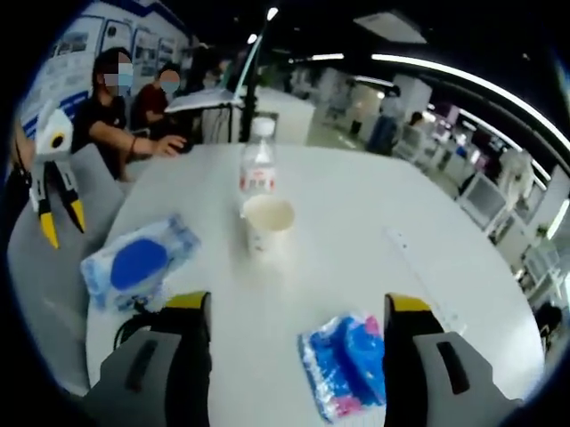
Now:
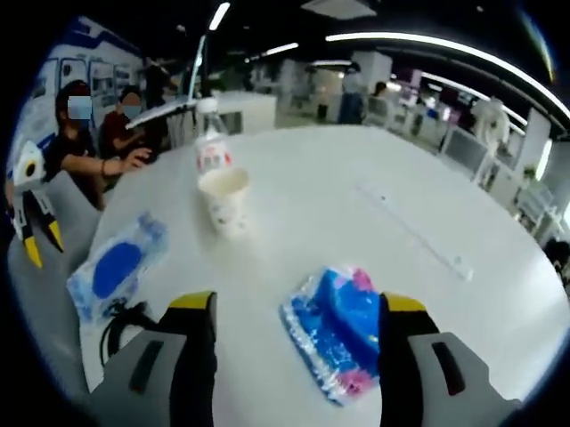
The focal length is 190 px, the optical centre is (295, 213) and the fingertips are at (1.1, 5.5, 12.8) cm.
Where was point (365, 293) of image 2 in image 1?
[372, 337]
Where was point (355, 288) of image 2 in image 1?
[365, 332]
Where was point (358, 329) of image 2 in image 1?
[362, 367]
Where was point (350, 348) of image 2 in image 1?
[351, 380]
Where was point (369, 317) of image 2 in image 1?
[372, 358]
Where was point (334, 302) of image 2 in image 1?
[347, 344]
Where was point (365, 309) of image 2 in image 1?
[371, 350]
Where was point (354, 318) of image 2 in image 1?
[361, 358]
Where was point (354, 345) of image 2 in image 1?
[354, 379]
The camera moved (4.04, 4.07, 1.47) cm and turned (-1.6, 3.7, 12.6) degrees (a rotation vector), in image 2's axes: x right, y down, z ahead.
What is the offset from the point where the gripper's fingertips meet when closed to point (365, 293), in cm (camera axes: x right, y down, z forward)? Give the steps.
Same point in image 1: (372, 337)
Lens distortion: too large to triangulate
Depth by eye ≈ 17.9 cm
Right of the camera ≈ 7.5 cm
Down from the camera ≈ 8.5 cm
Offset = (right, down, depth) − fingertips = (7.5, 8.5, 17.9) − (1.1, 5.5, 12.8) = (6.4, 3.0, 5.1) cm
Between the fingers? no
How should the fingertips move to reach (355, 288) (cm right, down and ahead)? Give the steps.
Same point in image 1: (365, 332)
Lens distortion: too large to triangulate
Depth by eye ≈ 18.0 cm
Right of the camera ≈ 6.4 cm
Down from the camera ≈ 7.9 cm
Offset = (right, down, depth) − fingertips = (6.4, 7.9, 18.0) − (1.1, 5.5, 12.8) = (5.3, 2.4, 5.2) cm
Between the fingers? no
